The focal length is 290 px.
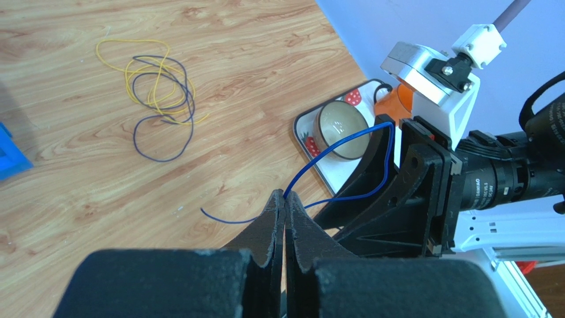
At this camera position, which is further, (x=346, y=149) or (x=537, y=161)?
(x=346, y=149)

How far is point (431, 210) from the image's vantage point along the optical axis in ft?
0.650

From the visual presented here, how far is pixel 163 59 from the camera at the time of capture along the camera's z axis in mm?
526

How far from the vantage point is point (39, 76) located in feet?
1.403

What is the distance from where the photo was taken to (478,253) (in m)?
0.714

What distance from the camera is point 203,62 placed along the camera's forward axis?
1.846ft

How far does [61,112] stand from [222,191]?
0.268 meters

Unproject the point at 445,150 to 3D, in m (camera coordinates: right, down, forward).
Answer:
(0.102, -0.007, 0.184)

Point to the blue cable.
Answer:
(318, 158)

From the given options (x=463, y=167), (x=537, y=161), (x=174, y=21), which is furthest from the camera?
(x=174, y=21)

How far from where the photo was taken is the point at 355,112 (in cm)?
61.5

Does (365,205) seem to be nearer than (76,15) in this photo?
Yes

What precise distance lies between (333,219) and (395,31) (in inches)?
24.79

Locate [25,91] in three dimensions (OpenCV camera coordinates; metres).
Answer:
(-0.380, -0.102, 0.413)

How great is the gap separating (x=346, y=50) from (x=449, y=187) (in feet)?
2.187

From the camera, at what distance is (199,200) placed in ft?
1.560

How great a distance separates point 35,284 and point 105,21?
42.5 cm

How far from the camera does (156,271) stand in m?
0.031
